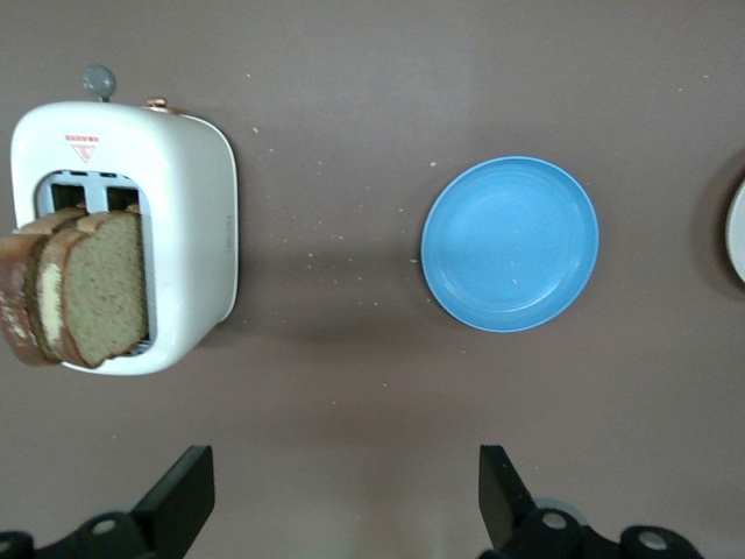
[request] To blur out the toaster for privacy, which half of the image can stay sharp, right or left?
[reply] right
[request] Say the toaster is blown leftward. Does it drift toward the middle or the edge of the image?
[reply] the edge
